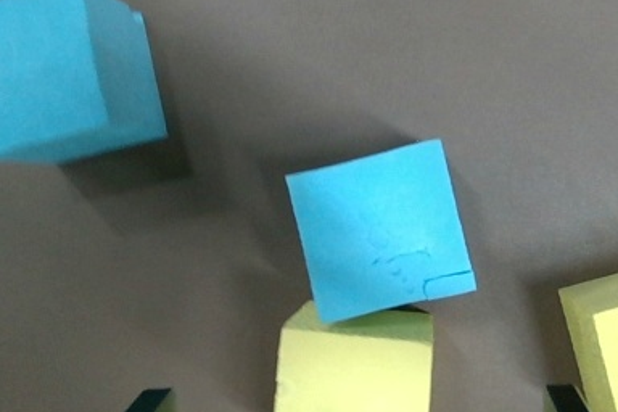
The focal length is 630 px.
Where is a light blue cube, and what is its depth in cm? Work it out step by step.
Location: (375, 227)
Edges: (303, 251), (458, 213)
Size in the image = √((458 − 303)² + (251 − 213)²) = 160 px
Actual size ≈ 6.1 cm
Depth = focal length × actual size ÷ size in the image = 630 × 6.1 ÷ 160 = 24.0 cm
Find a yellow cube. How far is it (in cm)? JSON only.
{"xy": [353, 404], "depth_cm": 23.5}
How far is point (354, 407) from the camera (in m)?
0.235
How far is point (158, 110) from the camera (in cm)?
29.6
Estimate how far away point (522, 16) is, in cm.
29.6
